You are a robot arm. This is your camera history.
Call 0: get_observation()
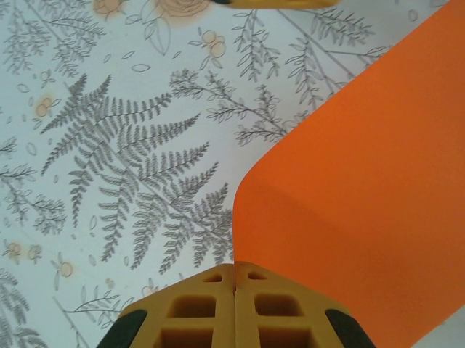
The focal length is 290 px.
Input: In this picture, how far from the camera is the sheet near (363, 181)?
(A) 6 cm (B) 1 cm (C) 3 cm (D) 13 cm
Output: (D) 13 cm
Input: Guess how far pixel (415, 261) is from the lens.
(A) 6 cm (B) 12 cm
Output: (B) 12 cm
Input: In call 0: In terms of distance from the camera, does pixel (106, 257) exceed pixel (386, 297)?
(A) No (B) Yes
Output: (B) Yes
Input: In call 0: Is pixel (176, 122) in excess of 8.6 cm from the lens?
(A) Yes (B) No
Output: (A) Yes
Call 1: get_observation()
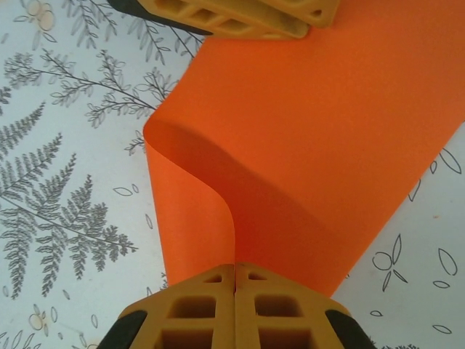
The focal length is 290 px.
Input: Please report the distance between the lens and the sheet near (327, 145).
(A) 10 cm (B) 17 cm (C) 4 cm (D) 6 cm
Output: (A) 10 cm
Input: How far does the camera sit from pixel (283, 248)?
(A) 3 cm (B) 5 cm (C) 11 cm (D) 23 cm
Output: (C) 11 cm
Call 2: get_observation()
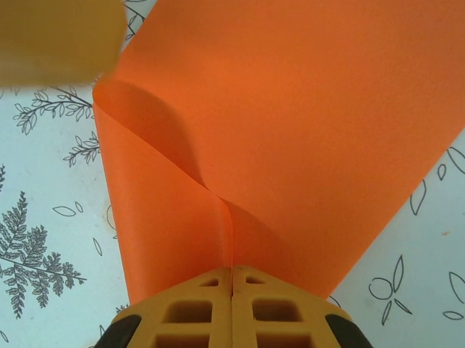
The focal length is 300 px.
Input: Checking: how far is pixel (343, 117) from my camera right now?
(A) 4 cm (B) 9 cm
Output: (B) 9 cm
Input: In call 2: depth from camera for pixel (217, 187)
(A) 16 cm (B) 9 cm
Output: (B) 9 cm
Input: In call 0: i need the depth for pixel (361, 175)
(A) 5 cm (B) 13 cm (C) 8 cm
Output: (B) 13 cm
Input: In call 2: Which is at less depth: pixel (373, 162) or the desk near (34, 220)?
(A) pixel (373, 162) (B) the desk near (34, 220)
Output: (A) pixel (373, 162)
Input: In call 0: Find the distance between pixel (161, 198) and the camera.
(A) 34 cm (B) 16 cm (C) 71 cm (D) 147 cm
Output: (B) 16 cm
